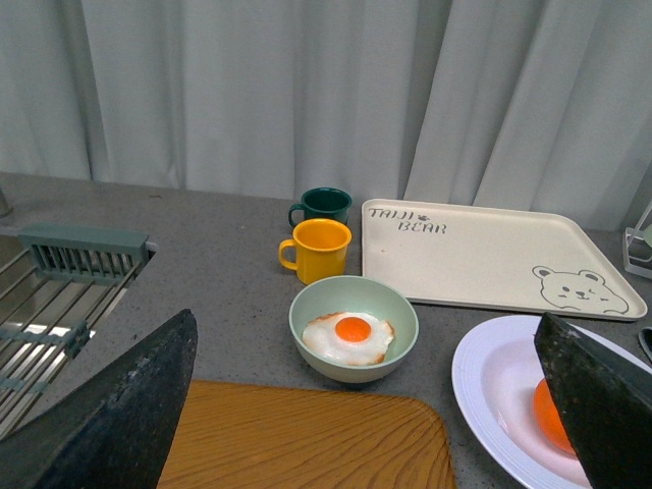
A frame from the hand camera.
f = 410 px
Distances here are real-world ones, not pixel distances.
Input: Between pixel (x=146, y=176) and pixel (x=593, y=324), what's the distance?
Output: About 771 millimetres
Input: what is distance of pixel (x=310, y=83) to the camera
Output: About 655 millimetres
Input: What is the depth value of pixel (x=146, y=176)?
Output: About 773 millimetres
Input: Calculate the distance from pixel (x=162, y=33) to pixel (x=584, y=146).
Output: About 701 millimetres
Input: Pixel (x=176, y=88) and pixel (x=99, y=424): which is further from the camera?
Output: Pixel (x=176, y=88)
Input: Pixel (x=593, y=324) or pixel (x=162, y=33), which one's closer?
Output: Pixel (x=593, y=324)
